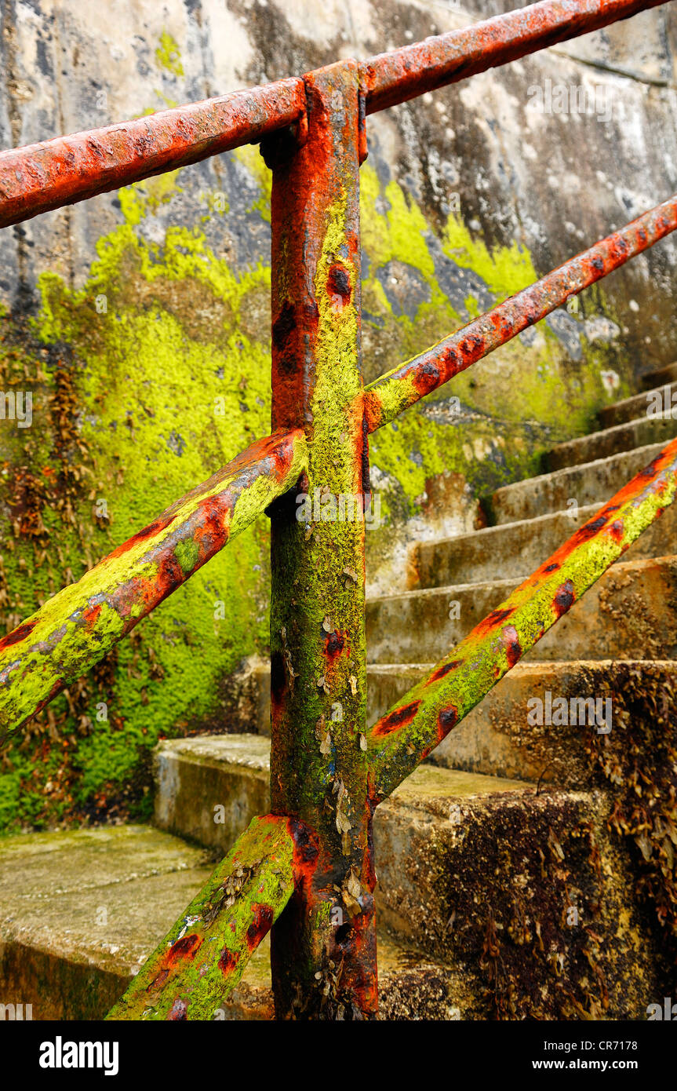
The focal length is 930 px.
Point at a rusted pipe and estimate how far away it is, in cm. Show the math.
Location: (323, 565)
Edge pixels: (316, 74), (323, 1017)
Size in pixels = sqrt((323 - 316)**2 + (1017 - 74)**2) = 943 px
Actual size ~ 89.1 cm
Depth = focal length * actual size / size in pixels = 930 * 89.1 / 943 = 87.9 cm
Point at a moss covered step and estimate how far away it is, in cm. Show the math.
Location: (494, 889)
Edge pixels: (162, 746), (655, 976)
Size in pixels = sqrt((655 - 162)**2 + (976 - 746)**2) = 544 px
Actual size ~ 67.3 cm
Depth = focal length * actual size / size in pixels = 930 * 67.3 / 544 = 115.1 cm
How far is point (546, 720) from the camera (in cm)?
134.1
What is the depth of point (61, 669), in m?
0.710
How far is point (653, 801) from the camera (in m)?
1.198
